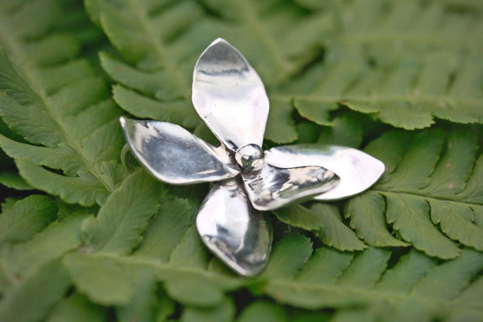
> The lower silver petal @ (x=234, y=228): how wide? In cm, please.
1.1 centimeters
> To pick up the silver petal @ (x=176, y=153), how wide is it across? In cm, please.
0.9 centimeters
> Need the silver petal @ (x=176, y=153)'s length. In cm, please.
2.1 centimeters
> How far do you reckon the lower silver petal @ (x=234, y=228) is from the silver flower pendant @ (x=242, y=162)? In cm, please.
1.3 centimeters
